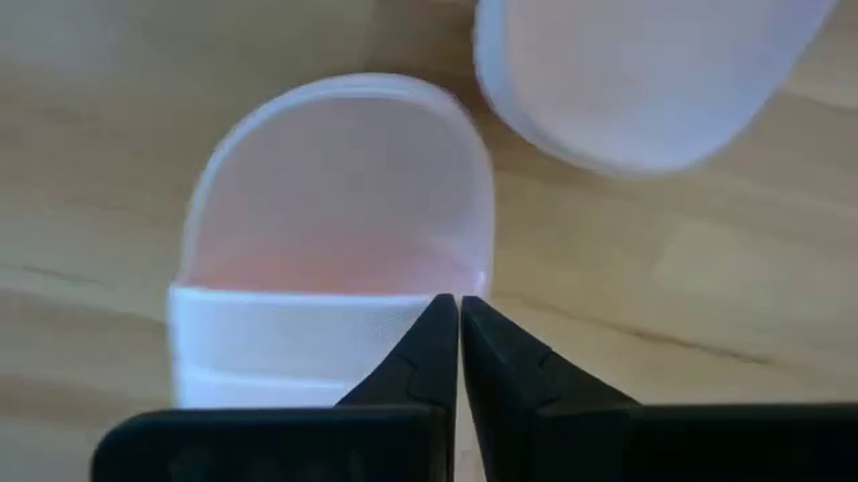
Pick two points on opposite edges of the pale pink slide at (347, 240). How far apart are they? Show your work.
Real span ≈ 9.8 cm
Edges: (184, 240), (492, 240)
Apparent span = 492 - 184 = 308 px
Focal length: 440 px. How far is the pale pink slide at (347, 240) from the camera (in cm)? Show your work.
Depth = focal length × real span / apparent span = 440 × 9.8 / 308 = 14.0 cm
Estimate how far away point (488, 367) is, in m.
0.080
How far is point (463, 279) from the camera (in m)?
0.141
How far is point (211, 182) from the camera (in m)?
0.130
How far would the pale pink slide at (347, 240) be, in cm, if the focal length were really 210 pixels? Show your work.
Depth = focal length × real span / apparent span = 210 × 9.8 / 308 = 6.7 cm
